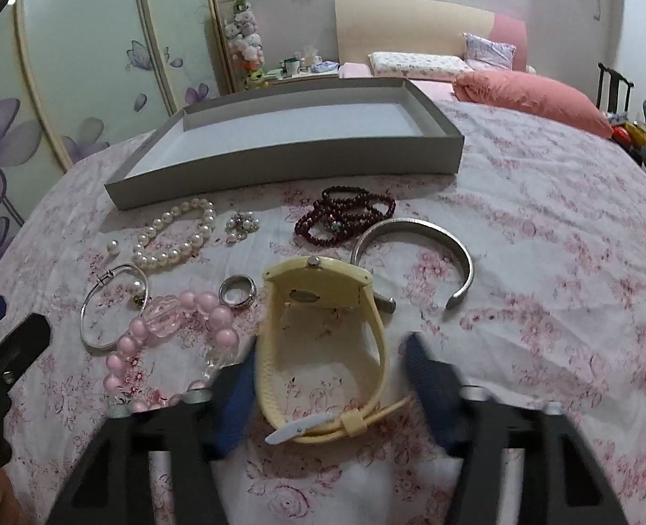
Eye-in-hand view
What is the depth value of pixel 365,183 in millimetres? Roughly is fine.
roughly 203 mm
What's the camera's distance to pixel 426,461 in millimetres? Roughly is fine.
roughly 85 mm
what is the distance from camera to pixel 346,205 minus the distance to pixel 268,372
Report lengths in millimetres. Roughly is fine.
roughly 77 mm
Is pixel 341,302 nearer to the point the photo was taken from than pixel 376,80?
yes
Is pixel 152,379 more distant from the camera than 50 mm?
yes
